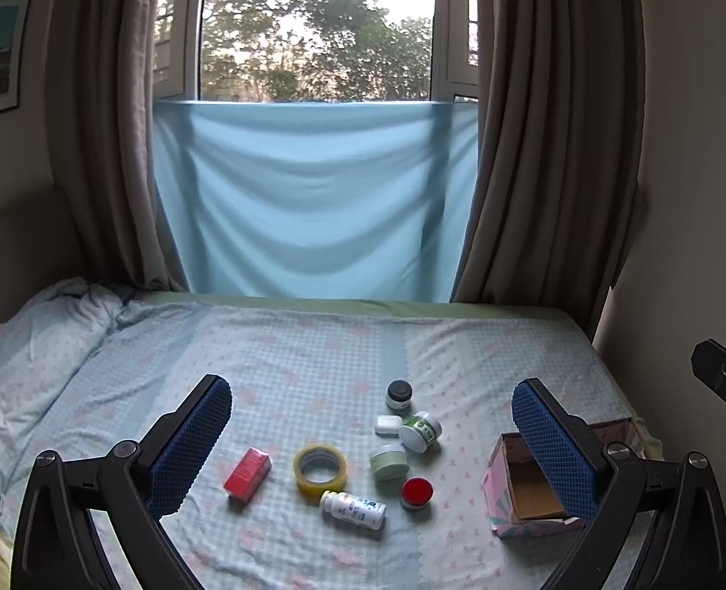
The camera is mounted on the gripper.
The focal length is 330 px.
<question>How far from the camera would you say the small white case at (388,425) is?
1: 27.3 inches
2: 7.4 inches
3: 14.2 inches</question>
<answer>1</answer>
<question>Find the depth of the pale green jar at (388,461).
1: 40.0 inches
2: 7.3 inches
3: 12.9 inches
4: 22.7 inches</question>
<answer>4</answer>
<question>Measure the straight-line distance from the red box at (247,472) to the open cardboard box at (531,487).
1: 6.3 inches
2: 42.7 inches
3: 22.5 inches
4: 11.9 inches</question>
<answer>3</answer>
